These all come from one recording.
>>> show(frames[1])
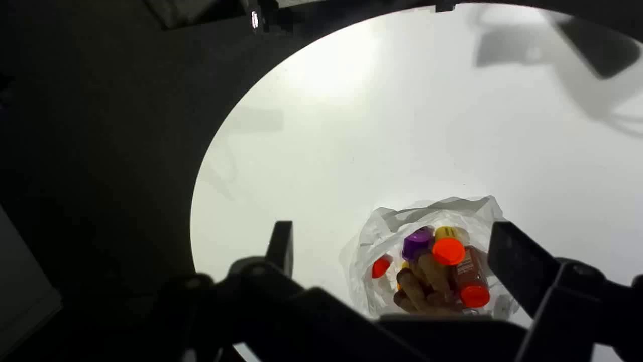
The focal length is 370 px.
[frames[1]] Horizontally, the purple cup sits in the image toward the right.
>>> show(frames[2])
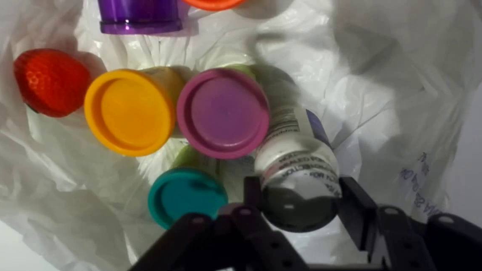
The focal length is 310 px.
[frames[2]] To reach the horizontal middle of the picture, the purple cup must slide right.
